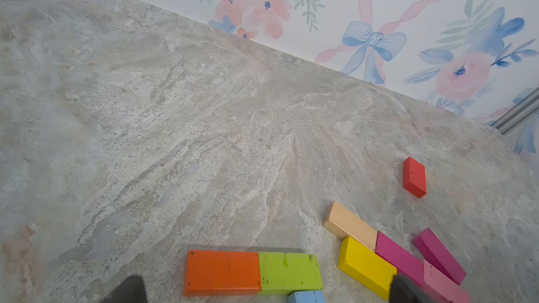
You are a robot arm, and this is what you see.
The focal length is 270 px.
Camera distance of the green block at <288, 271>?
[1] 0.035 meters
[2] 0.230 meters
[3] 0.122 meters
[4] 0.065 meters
[2]
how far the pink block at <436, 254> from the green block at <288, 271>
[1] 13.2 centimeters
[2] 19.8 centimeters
[2]
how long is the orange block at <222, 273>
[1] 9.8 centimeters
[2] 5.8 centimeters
[2]
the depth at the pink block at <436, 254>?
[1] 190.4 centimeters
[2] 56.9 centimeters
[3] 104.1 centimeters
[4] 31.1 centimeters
[4]
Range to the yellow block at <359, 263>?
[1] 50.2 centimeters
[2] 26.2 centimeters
[2]
